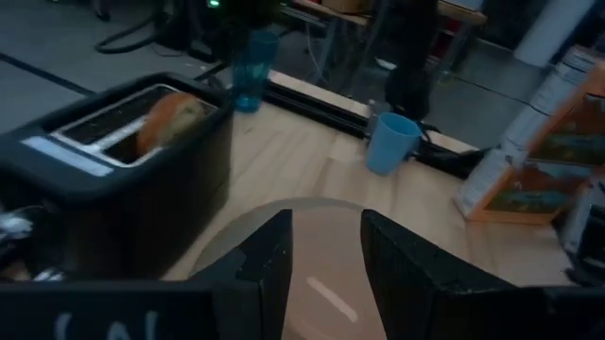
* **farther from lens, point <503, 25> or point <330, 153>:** Point <503, 25>
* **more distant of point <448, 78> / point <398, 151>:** Point <448, 78>
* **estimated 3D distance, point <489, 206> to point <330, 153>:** 30 cm
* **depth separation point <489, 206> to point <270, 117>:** 14 cm
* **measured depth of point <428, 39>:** 55 cm
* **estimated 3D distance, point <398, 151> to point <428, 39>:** 21 cm
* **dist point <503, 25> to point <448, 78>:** 177 cm
